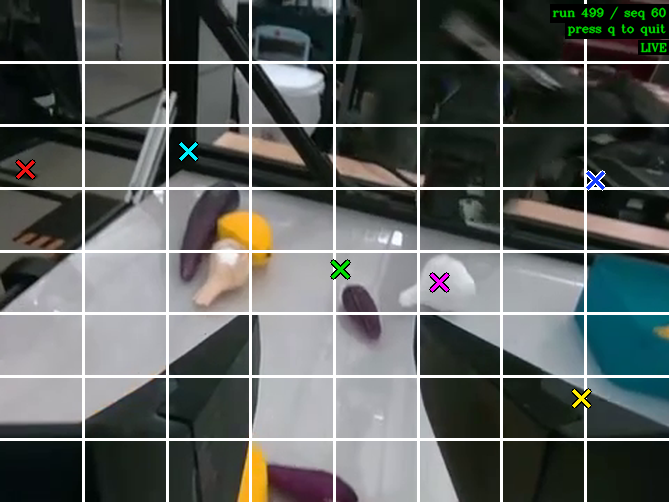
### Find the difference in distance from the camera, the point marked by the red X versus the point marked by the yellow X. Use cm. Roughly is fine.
224 cm

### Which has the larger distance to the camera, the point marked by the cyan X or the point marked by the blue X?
The point marked by the blue X

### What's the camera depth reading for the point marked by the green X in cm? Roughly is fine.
49 cm

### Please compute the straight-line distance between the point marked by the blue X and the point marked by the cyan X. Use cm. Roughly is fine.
209 cm

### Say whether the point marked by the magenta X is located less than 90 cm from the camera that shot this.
Yes

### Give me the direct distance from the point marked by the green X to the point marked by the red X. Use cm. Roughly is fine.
252 cm

